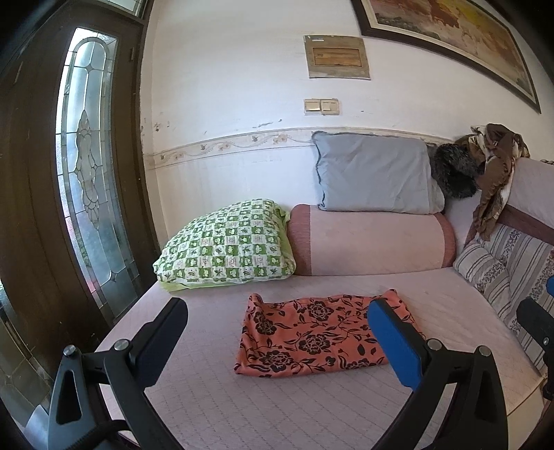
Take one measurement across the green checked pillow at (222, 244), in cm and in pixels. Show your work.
Physical span ≈ 52.0 cm
Endpoints: (162, 251), (287, 237)
Span in the image = sqrt((287 - 162)^2 + (251 - 237)^2) = 126 px
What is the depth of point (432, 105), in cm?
77.7
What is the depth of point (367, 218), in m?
0.88
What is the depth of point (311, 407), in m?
0.33
